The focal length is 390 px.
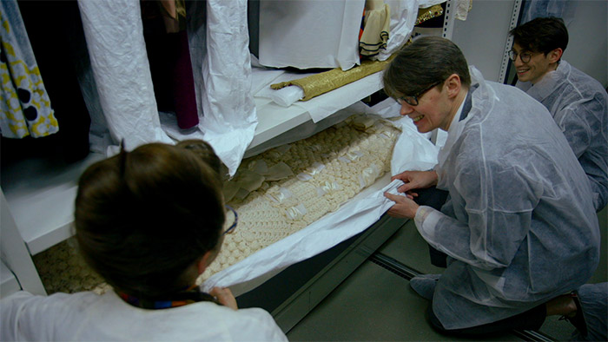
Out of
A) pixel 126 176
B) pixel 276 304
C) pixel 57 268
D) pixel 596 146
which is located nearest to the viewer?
pixel 126 176

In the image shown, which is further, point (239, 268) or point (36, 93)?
point (239, 268)

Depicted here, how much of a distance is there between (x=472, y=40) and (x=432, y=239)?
179cm

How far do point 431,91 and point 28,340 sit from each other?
3.19 ft

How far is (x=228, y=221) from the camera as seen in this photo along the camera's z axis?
102cm

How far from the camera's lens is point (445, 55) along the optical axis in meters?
0.98

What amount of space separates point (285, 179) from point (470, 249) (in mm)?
595

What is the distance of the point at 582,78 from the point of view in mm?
1490

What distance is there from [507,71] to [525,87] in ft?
3.54

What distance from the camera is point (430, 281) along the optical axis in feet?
4.71

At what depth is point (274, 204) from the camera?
3.90ft

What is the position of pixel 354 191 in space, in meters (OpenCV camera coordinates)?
(0.17, 0.07, 1.31)

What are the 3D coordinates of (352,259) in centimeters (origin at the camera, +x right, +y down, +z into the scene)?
(18, 33, 148)

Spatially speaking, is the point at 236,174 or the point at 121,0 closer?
the point at 121,0

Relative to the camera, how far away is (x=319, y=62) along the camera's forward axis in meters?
1.29

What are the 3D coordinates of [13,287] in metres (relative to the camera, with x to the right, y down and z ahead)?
(-0.47, 0.19, 0.64)

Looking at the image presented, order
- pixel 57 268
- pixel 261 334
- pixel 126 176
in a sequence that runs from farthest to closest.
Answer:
pixel 57 268 > pixel 261 334 > pixel 126 176

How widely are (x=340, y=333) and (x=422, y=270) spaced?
466 mm

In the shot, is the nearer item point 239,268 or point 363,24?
point 239,268

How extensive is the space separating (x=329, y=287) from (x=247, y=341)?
2.98 ft

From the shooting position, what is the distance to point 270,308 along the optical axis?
1.19 meters

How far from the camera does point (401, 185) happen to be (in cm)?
128

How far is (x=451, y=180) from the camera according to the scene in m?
1.10
